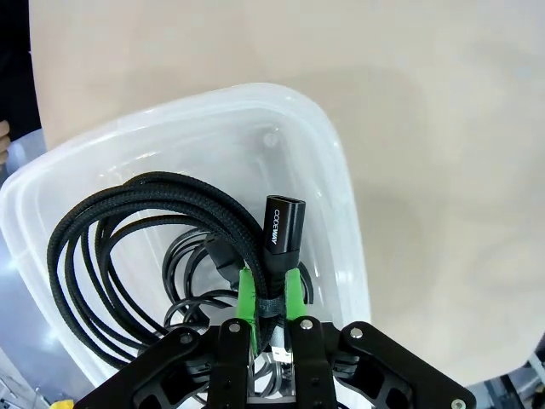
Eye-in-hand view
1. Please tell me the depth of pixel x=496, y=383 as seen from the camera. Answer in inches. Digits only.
44.5
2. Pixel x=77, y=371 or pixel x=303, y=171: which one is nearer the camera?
pixel x=303, y=171
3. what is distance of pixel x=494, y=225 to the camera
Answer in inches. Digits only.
9.7
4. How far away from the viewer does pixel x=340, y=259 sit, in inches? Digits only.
5.9
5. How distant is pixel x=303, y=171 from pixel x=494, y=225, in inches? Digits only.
7.8
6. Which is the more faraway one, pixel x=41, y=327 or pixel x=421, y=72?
pixel x=41, y=327
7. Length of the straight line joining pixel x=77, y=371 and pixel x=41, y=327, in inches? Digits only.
17.4
